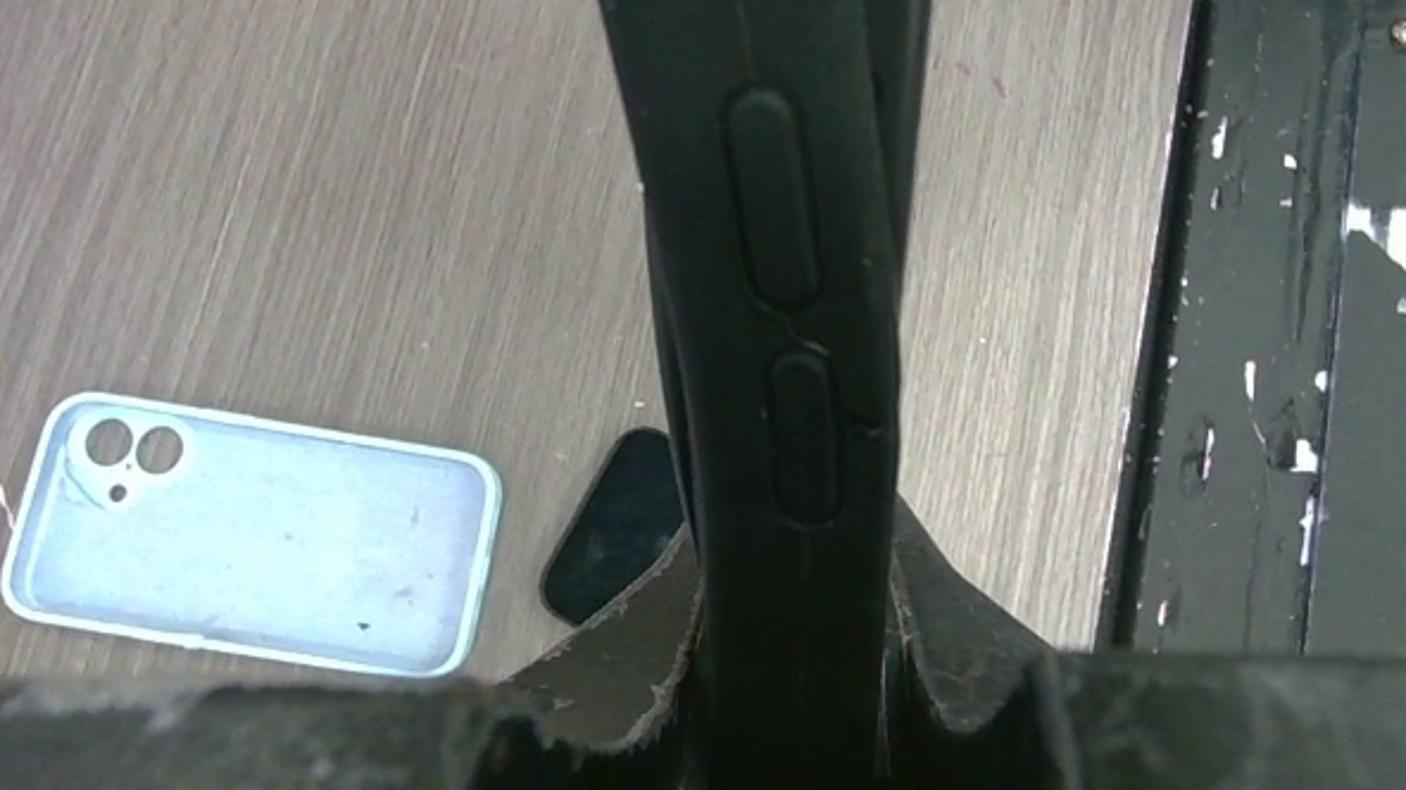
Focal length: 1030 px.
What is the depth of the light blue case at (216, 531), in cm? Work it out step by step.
Actual size ≈ 15.8 cm
Edges: (24, 499), (489, 577)
Size in pixels = √((489 − 24)² + (577 − 499)²) = 471 px
Distance from the camera = focal length × actual size ÷ size in pixels = 1030 × 15.8 ÷ 471 = 34.6 cm
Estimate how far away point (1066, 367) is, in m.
0.38
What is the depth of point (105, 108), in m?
0.37
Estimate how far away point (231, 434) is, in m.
0.35
